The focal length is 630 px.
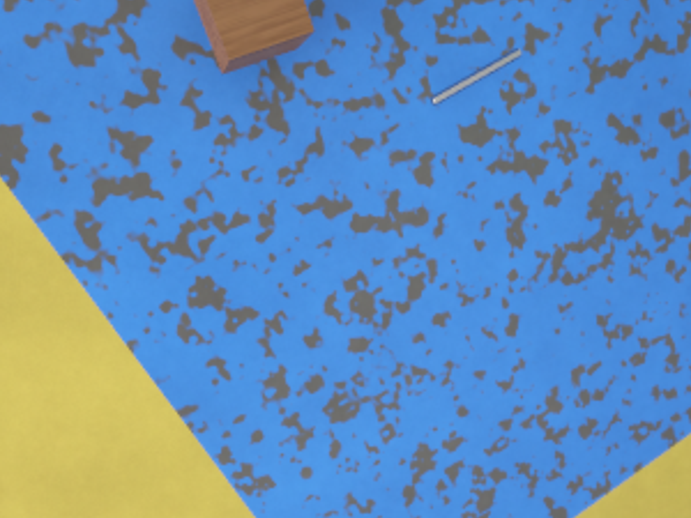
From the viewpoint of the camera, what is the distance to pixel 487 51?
0.264 m

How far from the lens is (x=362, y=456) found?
27.1 cm

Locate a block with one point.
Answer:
(249, 3)

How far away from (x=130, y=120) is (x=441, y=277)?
5.38 inches

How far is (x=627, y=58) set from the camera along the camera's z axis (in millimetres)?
281

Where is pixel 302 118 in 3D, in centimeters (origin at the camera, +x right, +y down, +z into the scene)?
(-1.6, -5.3, 24.8)

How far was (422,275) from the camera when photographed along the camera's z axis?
0.268m

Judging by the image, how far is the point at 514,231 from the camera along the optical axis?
0.910ft

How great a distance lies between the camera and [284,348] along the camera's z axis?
256 millimetres

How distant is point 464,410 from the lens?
11.09 inches

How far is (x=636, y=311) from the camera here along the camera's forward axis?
0.983ft

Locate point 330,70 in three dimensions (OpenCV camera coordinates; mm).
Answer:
(-6, -71, 249)
